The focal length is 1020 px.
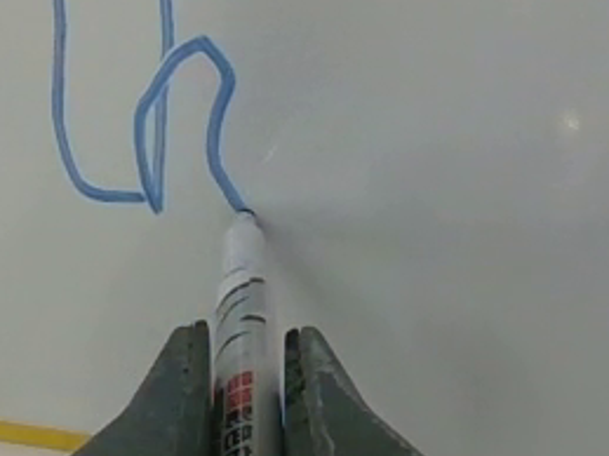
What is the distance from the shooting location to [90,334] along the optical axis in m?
0.23

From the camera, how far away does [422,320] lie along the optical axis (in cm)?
21.9

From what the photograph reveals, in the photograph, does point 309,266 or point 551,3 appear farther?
point 309,266

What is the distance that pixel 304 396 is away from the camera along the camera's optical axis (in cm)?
11.4

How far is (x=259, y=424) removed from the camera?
0.12 metres

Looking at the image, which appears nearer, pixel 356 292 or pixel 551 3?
pixel 551 3

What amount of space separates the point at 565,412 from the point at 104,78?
12.2cm

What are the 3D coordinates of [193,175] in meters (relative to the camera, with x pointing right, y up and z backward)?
(-0.023, 0.011, -0.211)

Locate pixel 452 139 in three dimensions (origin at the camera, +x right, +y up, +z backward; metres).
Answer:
(0.029, 0.017, -0.201)

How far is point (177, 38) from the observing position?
198 millimetres

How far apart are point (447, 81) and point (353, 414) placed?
0.10 meters

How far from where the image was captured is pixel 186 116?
206mm

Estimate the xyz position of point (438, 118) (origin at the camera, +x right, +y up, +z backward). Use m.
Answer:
(0.026, 0.021, -0.200)

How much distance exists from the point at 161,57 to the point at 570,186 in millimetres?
85

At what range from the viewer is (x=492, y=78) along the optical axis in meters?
0.20

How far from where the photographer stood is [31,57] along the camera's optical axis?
0.669ft

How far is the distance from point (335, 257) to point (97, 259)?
5.2 cm

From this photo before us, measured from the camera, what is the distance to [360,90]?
199 millimetres

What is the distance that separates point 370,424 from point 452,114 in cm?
10.5

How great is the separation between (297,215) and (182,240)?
2.6 cm
